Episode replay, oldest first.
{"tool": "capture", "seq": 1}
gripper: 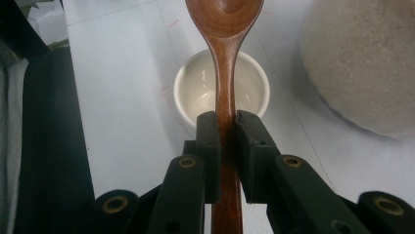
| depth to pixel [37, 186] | 25.1 cm |
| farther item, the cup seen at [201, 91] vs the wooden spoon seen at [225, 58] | The cup |
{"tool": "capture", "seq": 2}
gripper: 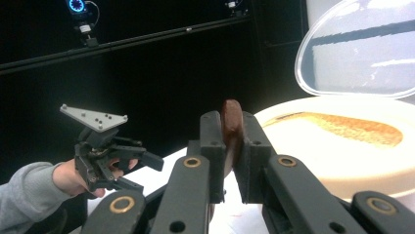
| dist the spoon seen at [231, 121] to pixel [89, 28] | 112.5 cm |
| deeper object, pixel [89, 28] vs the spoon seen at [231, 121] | Pixel [89, 28] |
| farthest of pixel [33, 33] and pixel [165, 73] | Pixel [165, 73] |
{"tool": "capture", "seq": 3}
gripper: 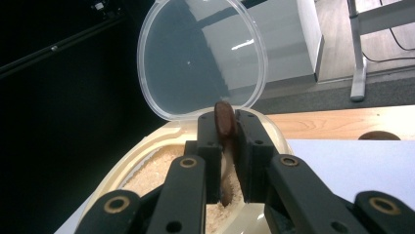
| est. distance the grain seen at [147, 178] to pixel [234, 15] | 17.6 cm |
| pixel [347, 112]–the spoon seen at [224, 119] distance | 38.2 cm |
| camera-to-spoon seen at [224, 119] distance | 9.3 cm |
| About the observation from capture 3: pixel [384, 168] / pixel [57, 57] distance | 125.7 cm |
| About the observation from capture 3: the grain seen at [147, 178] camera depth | 22.2 cm |
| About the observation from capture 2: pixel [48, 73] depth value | 93.3 cm |
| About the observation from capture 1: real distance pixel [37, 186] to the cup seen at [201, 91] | 23.2 cm |
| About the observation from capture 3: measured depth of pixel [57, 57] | 101.7 cm |
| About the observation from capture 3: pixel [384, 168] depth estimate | 25.6 cm |
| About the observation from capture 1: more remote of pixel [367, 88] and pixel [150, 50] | Pixel [150, 50] |
